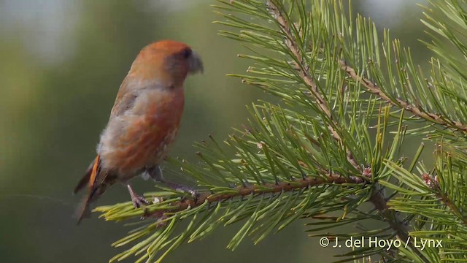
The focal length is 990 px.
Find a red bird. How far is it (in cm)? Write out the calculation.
Pixel: (141, 119)
Edges: (78, 221), (182, 43)
Apparent span = √((182 − 78)² + (221 − 43)²) = 206 px
Physical span ≈ 15.0 cm
Depth = focal length × physical span ÷ apparent span = 990 × 15.0 ÷ 206 = 72.1 cm
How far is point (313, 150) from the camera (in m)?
0.552
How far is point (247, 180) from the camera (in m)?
0.559
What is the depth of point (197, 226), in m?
0.559
